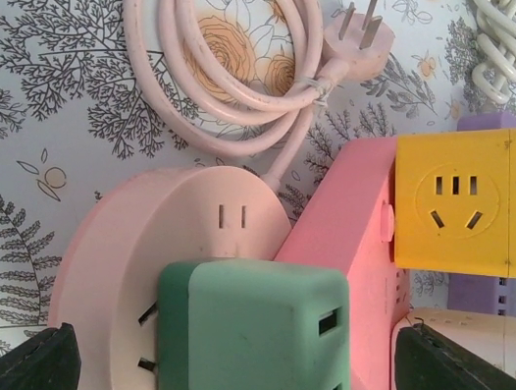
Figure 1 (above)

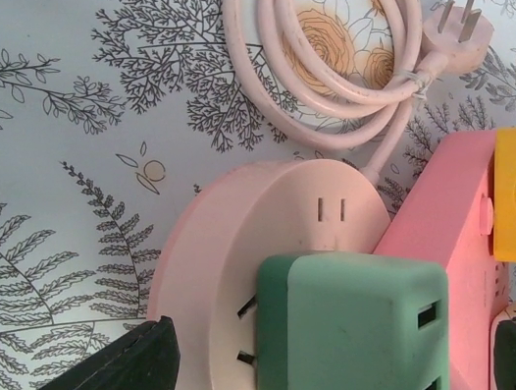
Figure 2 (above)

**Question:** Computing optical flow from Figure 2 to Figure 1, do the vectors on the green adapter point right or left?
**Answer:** Left

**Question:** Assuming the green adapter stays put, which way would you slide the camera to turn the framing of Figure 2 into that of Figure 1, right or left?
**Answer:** Right

